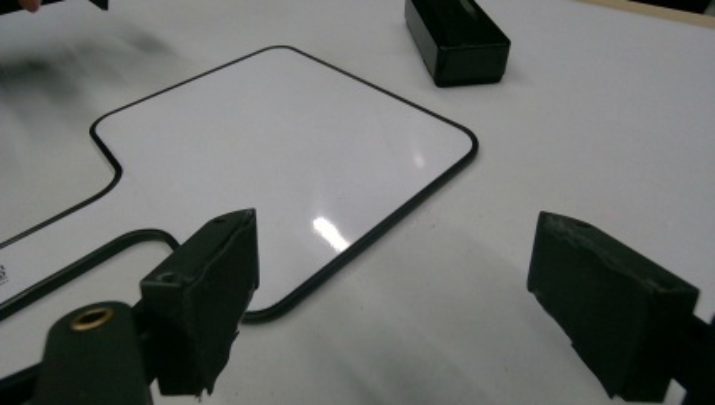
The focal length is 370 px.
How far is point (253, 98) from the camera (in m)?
0.25
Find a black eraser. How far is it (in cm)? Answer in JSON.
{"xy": [462, 43], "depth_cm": 23.9}
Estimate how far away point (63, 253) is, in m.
0.17
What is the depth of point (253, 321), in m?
0.14
